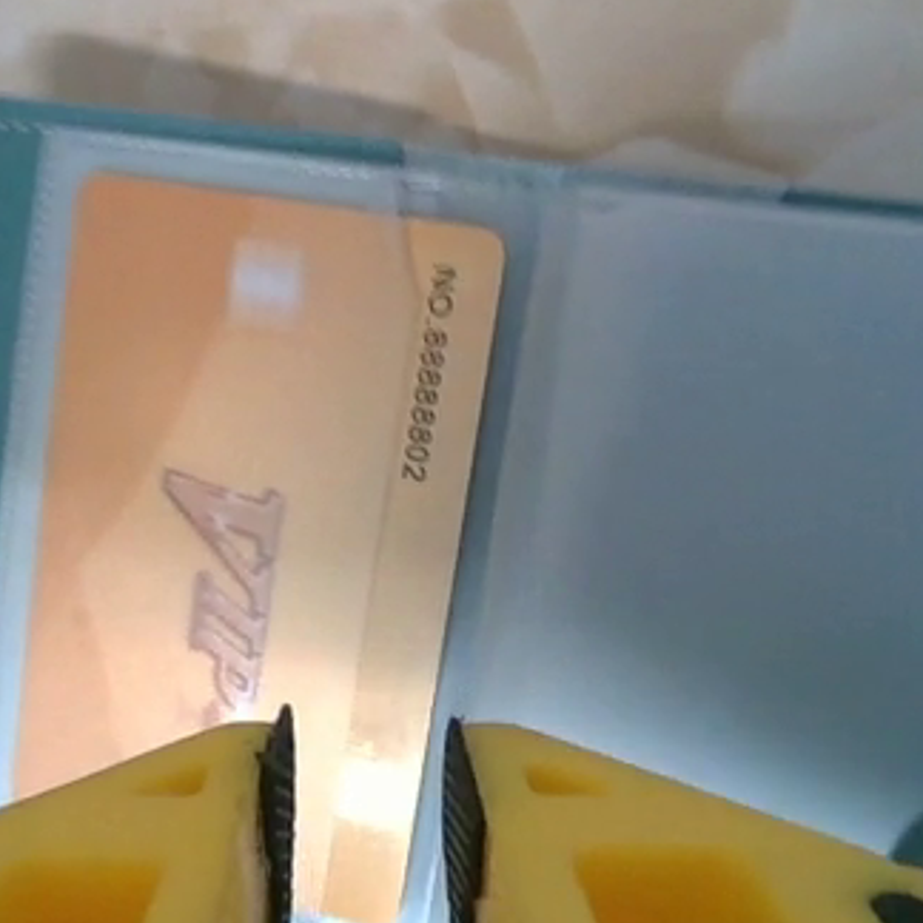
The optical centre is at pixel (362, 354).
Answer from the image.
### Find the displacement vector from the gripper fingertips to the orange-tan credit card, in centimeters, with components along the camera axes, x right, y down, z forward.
(-1.2, -3.5, 4.0)

